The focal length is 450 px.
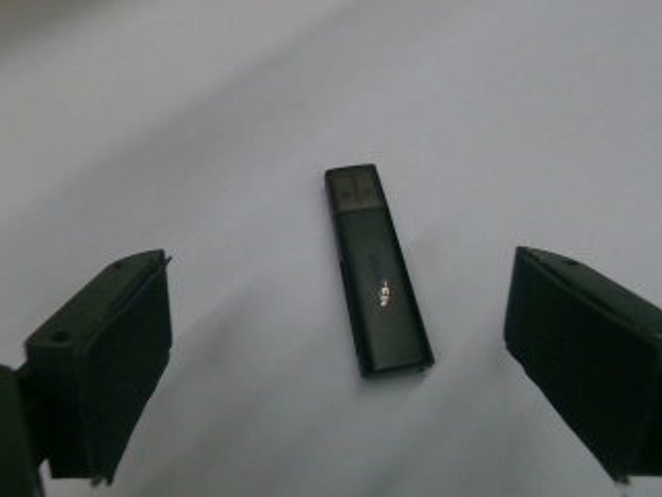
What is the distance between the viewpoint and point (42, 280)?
120 millimetres

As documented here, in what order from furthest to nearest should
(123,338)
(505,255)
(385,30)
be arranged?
(385,30), (505,255), (123,338)

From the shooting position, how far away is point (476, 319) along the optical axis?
127mm

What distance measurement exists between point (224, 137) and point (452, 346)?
0.312 ft

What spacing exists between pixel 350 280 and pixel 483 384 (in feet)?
0.14

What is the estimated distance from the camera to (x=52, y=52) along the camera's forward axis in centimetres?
15.7

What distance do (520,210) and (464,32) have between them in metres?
0.08

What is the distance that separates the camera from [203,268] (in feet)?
0.41

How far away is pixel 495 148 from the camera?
15.3 cm

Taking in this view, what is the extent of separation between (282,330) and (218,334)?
17 millimetres

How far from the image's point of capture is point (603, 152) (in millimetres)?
155

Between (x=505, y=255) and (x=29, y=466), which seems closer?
(x=29, y=466)

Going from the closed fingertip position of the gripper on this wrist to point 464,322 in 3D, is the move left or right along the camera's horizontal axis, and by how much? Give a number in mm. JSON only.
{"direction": "right", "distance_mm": 36}

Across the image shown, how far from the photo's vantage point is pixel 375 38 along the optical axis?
170 mm

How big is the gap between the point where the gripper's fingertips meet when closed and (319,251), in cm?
1.9

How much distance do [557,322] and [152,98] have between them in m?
0.14

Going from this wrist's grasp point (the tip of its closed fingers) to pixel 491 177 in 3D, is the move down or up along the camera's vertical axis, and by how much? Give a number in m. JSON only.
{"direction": "up", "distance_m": 0.030}

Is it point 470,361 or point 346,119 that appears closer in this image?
point 470,361

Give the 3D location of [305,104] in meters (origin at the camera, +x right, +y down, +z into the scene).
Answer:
(-0.009, -0.050, 0.154)

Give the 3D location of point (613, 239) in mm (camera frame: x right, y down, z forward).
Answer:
(84, -3, 141)

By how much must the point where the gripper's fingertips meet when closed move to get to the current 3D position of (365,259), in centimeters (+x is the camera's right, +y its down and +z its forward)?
(0.9, -0.4, 1.0)

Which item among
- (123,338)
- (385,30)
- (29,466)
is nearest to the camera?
(29,466)

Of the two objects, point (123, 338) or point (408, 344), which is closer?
point (123, 338)

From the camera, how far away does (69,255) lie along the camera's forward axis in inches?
4.89

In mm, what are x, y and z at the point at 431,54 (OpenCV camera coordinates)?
(37, -71, 169)

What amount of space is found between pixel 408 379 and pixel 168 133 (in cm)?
10.7

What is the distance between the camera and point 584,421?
0.08 m
